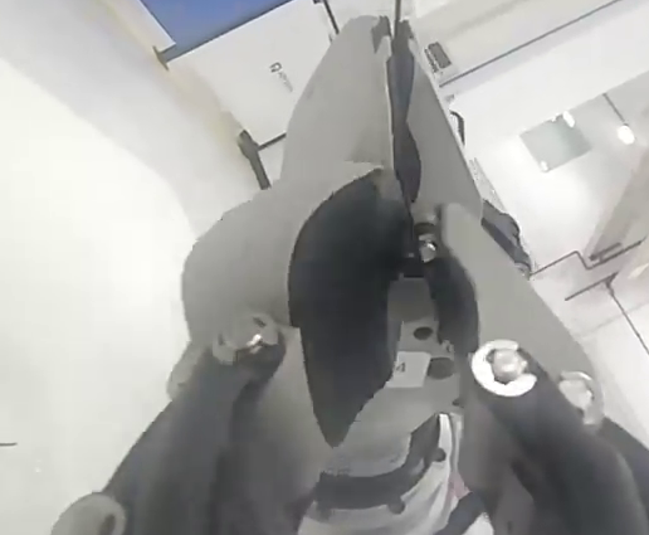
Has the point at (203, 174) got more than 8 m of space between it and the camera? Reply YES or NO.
NO

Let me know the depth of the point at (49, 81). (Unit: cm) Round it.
Roughly 228 cm from the viewpoint.

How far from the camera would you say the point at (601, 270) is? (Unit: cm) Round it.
891 cm, roughly.

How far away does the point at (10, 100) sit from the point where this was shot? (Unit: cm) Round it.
It's 50 cm away.

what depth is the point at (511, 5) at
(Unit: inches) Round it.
186 in from the camera.

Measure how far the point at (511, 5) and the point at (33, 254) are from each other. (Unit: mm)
Around 5108 mm, point to point.

